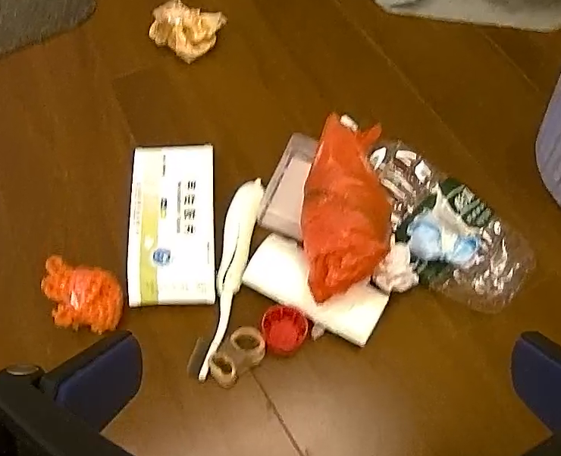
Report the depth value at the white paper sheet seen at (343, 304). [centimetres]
43.0 centimetres
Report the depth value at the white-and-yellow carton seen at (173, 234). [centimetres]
46.0 centimetres
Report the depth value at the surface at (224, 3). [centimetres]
62.7 centimetres
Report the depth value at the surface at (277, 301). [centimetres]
45.4 centimetres
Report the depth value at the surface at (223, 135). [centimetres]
53.7 centimetres
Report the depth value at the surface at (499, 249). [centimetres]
45.5 centimetres
